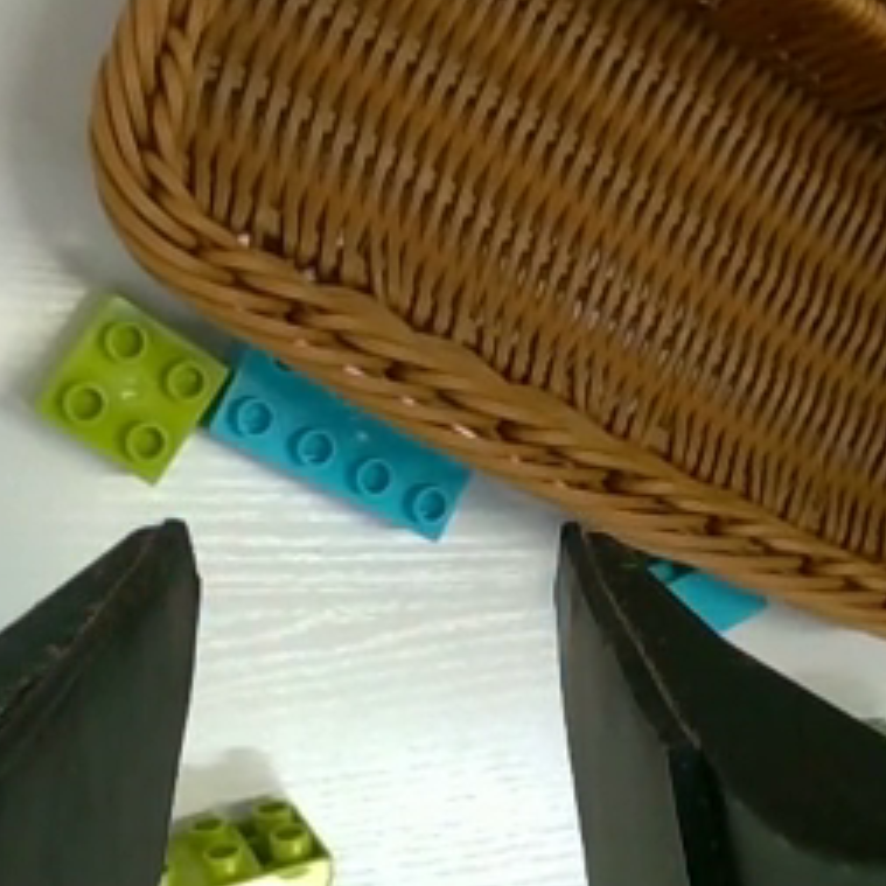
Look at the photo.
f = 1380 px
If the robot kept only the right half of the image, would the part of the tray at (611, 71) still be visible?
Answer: yes
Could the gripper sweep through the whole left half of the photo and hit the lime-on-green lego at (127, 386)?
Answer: yes
